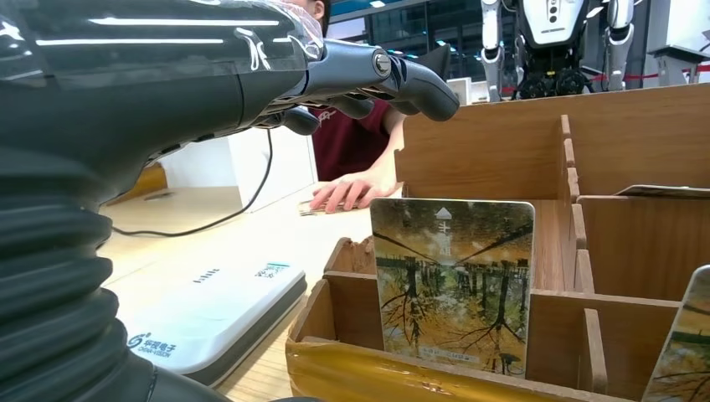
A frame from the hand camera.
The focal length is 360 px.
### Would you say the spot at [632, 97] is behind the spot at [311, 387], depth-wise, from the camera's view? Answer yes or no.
Yes

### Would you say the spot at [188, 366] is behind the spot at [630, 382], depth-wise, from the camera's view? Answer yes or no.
Yes

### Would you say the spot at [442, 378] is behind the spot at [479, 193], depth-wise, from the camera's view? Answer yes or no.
No

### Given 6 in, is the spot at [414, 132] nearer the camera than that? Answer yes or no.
No

